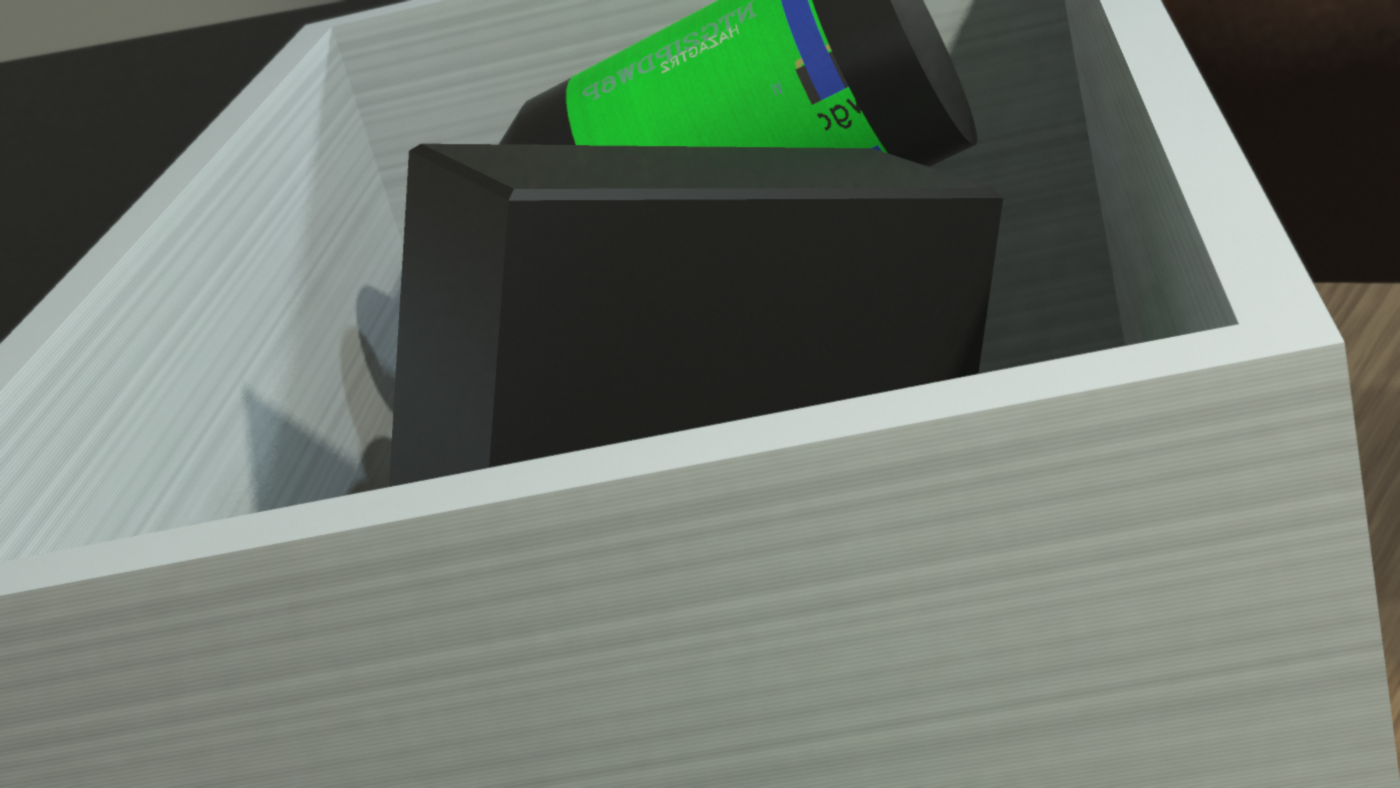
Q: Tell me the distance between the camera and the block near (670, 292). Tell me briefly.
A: 323 mm or so.
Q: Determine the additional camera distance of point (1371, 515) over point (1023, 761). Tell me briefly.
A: Around 261 mm, I think.
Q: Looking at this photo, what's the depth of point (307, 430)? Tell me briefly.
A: Looks like 441 mm.
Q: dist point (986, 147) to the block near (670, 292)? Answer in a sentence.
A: I'd say 211 mm.
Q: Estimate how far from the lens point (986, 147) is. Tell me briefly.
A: 513 mm, roughly.
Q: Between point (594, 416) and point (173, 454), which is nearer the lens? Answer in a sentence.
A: Point (594, 416) is nearer.
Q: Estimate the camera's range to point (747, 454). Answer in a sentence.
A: Its depth is about 229 mm.
